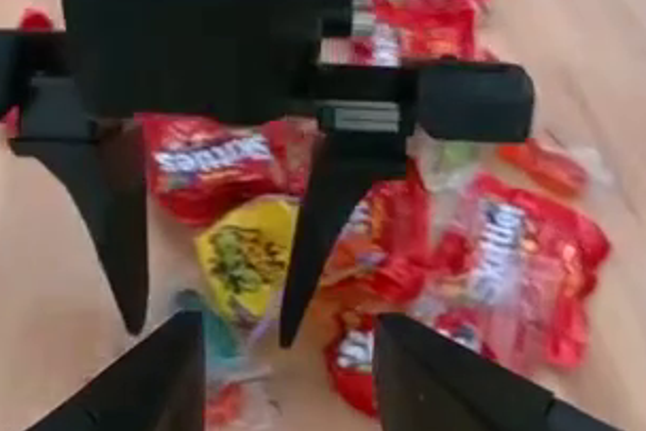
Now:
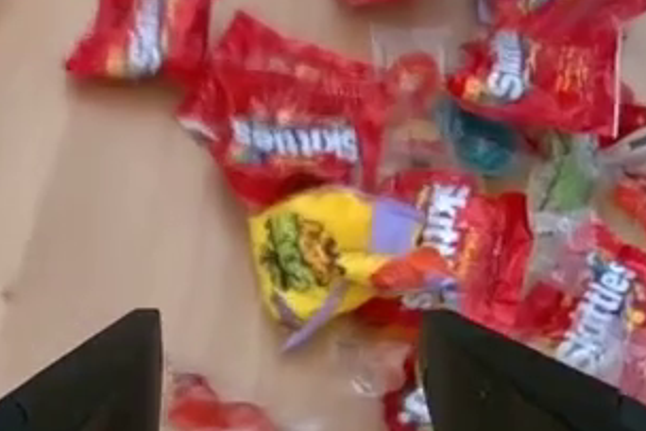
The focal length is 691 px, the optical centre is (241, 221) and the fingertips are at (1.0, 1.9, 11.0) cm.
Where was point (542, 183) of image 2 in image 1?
[433, 150]
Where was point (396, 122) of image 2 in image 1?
[296, 119]
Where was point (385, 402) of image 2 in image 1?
[326, 352]
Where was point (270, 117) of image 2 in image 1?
[187, 140]
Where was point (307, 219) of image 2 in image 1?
[245, 229]
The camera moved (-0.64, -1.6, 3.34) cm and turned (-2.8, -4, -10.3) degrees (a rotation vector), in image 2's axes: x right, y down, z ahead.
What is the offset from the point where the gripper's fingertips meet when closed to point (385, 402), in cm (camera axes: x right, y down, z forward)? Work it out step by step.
Same point in image 1: (326, 352)
Lens distortion: small
Corrected for the turn = (326, 352) rotated by (2.8, 4, 10.3) degrees = (352, 336)
Parallax in y = 336 - 402 = -66 px
Pixels from centre = 336 - 221 = 115 px
Depth = (focal length × move down - pixels from centre × move ahead) / parallax = (691 × (-1.6) - 115 × 3.34) / (-66) = (-1105.6 - 384.1) / (-66) = -1489.7 / (-66) = 22.6 cm
Right of the camera = (x - centre x) × depth / focal length = (385 - 241) × 22.6 / 691 = 4.7 cm
Down from the camera = (y - centre y) × depth / focal length = (402 - 221) × 22.6 / 691 = 5.9 cm
From the fingertips = (right, down, depth) - fingertips = (4.7, 5.9, 22.6) - (1.0, 1.9, 11.0) = (3.7, 4.0, 11.6) cm
If I closed now, would that point be between the fingertips? no
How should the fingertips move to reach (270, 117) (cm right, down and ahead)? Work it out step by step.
Same point in image 1: (187, 140)
Lens distortion: small
Corrected for the turn = (187, 140) rotated by (2.8, 4, 10.3) degrees = (253, 102)
Parallax in x = 253 - 270 = -17 px
Pixels from centre = 253 - 241 = 12 px
Depth = (focal length × move right - pixels from centre × move ahead) / parallax = (691 × (-0.64) - 12 × 3.34) / (-17) = (-442.24 - 40.08) / (-17) = -482.32 / (-17) = 28.4 cm
Right of the camera = (x - centre x) × depth / focal length = (270 - 241) × 28.4 / 691 = 1.2 cm
Down from the camera = (y - centre y) × depth / focal length = (117 - 221) × 28.4 / 691 = -4.3 cm
From the fingertips = (right, down, depth) - fingertips = (1.2, -4.3, 28.4) - (1.0, 1.9, 11.0) = (0.2, -6.2, 17.4) cm
If I closed now, would that point be between the fingertips? no
